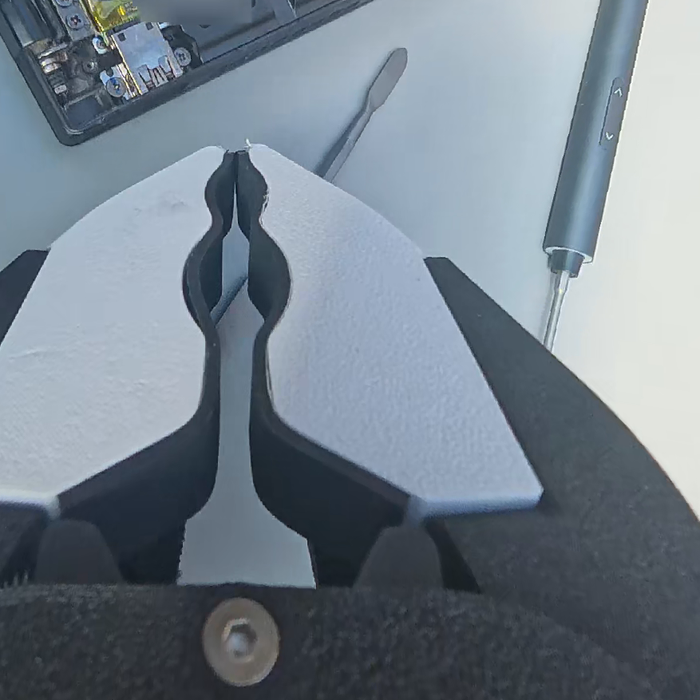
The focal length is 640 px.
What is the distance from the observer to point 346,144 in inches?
7.54

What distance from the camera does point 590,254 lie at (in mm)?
245

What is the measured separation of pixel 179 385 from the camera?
0.08m

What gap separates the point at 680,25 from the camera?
29.4cm

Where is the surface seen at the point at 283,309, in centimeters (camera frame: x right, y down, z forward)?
(-0.9, -0.6, 8.7)

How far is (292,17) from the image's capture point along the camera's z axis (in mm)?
165

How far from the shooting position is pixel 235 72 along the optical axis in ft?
0.56

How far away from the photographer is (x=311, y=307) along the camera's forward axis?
88mm

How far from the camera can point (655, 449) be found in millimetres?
304

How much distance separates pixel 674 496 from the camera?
0.08 meters
